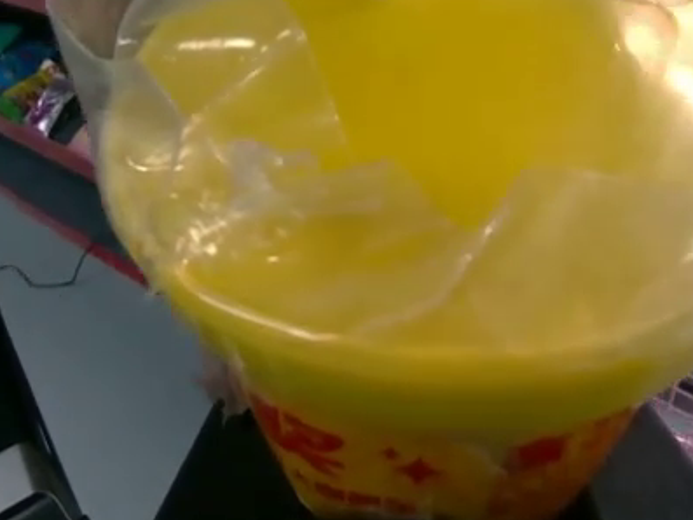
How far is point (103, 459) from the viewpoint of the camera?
1.302 metres

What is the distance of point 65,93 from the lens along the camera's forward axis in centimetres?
121.4

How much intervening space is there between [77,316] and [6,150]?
71.4 centimetres

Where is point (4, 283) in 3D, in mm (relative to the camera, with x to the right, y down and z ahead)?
(-967, 68, 1669)

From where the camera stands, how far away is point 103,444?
4.350 ft

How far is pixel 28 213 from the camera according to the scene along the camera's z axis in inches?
69.47

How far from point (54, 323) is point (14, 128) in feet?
1.762

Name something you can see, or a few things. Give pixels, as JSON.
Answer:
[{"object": "yellow lid", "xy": [472, 187]}]

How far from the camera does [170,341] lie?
1418 mm

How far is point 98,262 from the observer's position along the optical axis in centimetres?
161.1

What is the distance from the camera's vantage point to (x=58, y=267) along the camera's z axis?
162.1 centimetres

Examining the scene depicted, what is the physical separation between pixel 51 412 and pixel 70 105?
0.725m

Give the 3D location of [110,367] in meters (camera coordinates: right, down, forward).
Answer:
(-0.576, 0.265, 1.433)

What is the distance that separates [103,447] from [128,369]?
7.47 inches

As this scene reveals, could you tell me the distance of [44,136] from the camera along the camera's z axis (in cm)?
119.5

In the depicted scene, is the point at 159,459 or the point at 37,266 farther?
the point at 37,266
